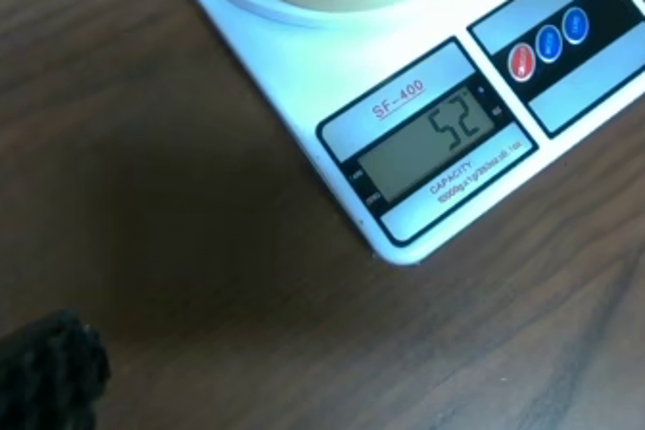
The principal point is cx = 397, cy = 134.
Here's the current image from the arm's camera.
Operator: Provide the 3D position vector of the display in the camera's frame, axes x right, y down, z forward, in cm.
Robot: 2.1, -0.3, 23.9
